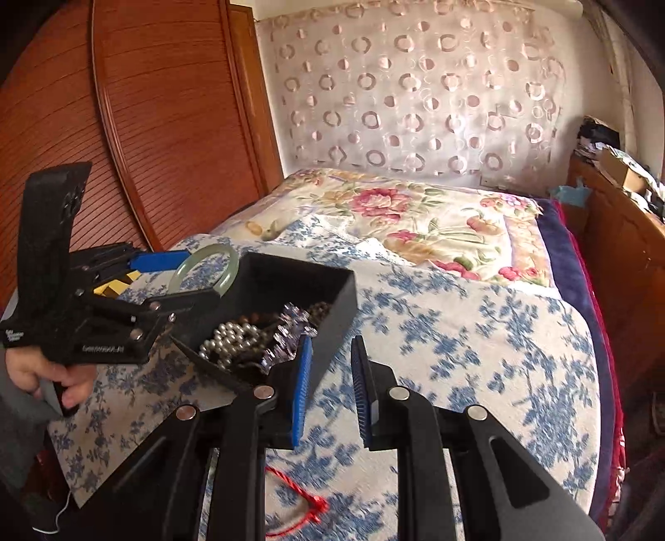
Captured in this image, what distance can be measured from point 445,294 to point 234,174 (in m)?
1.20

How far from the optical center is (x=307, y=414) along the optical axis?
7.32 inches

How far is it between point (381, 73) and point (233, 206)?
1.44 metres

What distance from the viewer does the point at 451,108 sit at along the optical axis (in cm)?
136.9

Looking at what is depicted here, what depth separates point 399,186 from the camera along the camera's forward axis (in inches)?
46.32

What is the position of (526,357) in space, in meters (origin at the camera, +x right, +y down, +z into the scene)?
(0.184, 0.072, 0.181)

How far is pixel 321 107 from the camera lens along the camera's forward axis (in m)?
1.75

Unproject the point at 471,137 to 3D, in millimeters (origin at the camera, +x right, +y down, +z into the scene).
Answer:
(1023, -1041, 1448)

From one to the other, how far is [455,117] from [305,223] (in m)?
1.47

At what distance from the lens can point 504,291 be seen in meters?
0.24

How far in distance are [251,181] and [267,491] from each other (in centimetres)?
137.6

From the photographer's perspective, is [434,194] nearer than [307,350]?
No

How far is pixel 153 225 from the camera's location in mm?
804

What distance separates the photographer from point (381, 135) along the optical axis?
174.1 centimetres

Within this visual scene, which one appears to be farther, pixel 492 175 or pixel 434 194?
pixel 492 175

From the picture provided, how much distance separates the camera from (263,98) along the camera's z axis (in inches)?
69.22

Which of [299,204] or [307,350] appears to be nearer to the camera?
[307,350]

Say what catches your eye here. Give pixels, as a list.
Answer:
- bangle (208,252)
- red cord (299,491)
